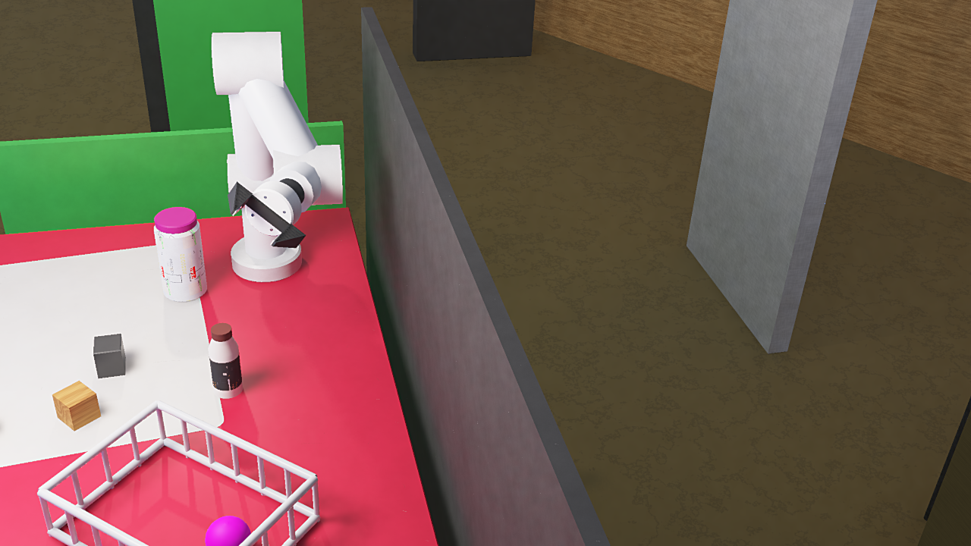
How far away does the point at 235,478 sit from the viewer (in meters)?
1.424

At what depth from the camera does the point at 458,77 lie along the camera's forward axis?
478.6 centimetres

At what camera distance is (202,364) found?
64.65 inches

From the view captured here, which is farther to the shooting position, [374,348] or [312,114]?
[312,114]

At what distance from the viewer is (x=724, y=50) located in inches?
125.97

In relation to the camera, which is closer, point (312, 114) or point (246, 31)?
point (246, 31)

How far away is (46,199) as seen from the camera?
2078 mm

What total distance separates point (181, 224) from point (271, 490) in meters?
0.520

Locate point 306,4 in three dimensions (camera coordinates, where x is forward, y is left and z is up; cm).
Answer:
(552.2, 95.4, 142.6)

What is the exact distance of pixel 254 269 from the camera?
182.4cm

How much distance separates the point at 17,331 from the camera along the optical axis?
1.693 meters

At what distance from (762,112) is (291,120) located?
1801 millimetres

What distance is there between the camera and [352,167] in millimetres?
3996

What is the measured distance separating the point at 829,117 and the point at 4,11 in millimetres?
4276

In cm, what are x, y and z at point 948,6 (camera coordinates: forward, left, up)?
(392.6, -175.0, 100.8)

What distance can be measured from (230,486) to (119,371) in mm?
314
